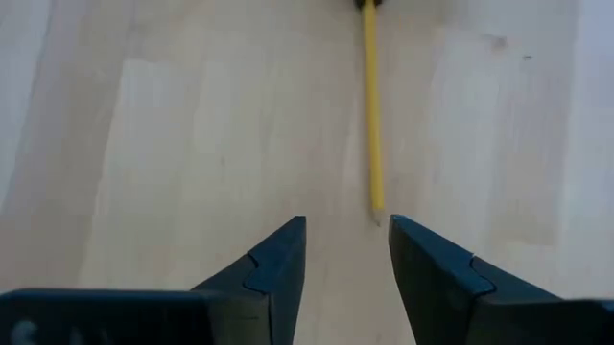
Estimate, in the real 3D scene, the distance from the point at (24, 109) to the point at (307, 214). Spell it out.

one hundred seventy-six millimetres

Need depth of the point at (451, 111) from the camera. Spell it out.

one hundred ninety-six millimetres

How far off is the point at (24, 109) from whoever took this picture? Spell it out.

one hundred seventy-nine millimetres

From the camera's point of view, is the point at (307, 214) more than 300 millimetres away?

no

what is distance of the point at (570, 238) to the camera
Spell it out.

one hundred ninety-five millimetres

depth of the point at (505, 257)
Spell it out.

one hundred ninety-one millimetres

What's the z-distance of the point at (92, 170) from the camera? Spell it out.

one hundred seventy-nine millimetres

